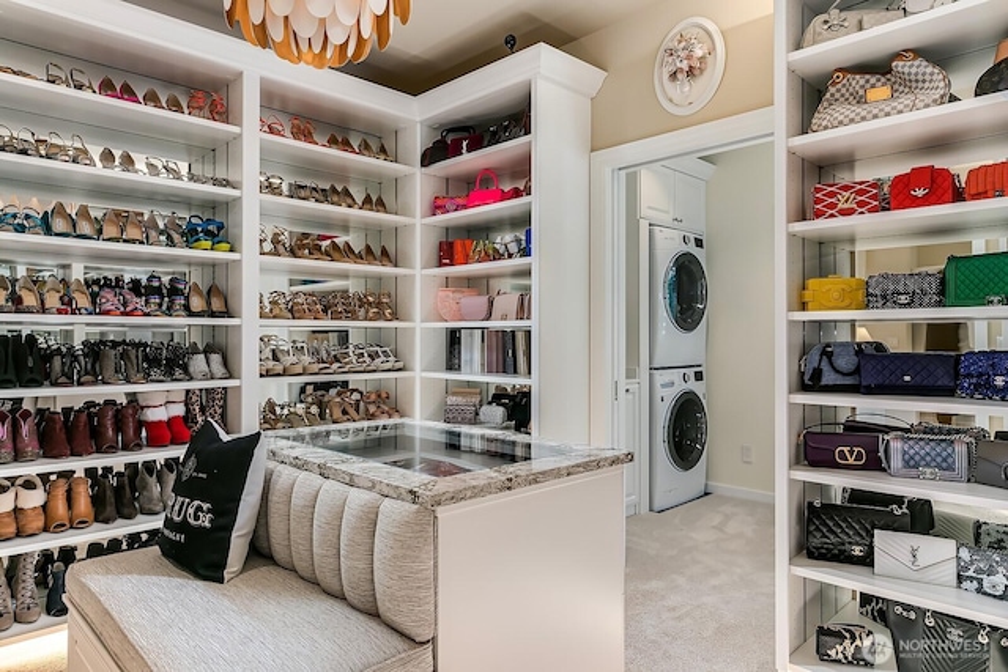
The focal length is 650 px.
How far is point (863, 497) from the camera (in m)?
2.244
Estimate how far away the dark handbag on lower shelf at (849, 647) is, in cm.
220.1
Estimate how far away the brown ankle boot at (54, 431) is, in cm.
275.4
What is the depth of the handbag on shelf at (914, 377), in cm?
215.0
